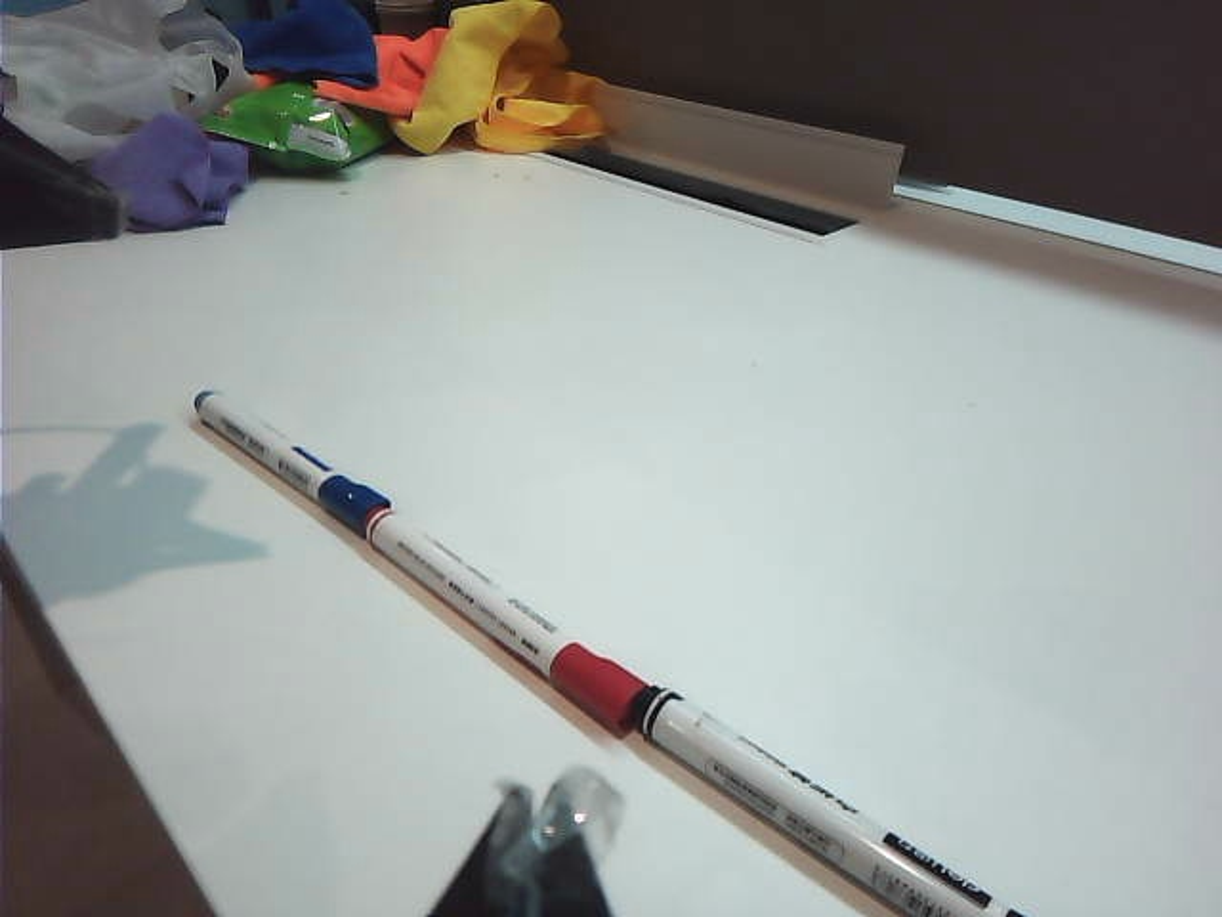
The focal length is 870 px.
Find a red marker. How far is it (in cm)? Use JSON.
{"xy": [506, 612], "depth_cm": 30.3}
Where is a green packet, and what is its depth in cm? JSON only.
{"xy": [308, 125], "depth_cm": 78.7}
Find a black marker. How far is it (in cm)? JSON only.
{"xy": [802, 791], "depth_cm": 24.4}
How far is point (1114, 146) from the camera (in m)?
0.619
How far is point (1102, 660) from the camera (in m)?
0.306
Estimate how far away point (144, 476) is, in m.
0.395
